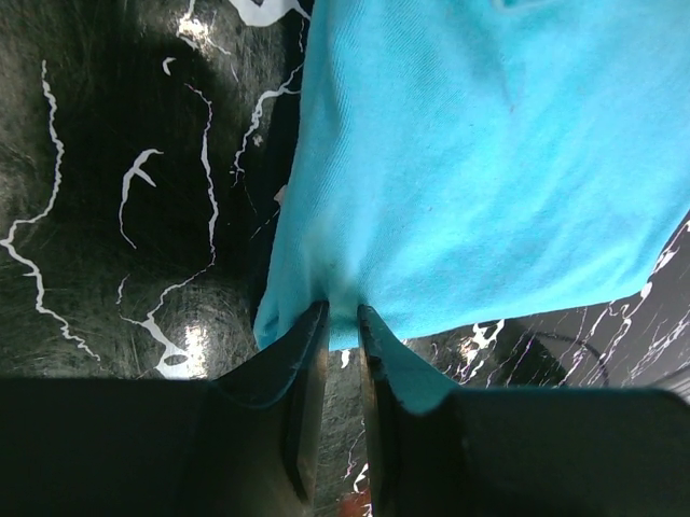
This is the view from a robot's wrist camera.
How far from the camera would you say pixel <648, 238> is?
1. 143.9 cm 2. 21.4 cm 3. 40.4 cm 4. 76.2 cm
2.
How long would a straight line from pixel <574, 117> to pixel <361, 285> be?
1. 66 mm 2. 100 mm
2.
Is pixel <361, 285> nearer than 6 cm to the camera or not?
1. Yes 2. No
2.
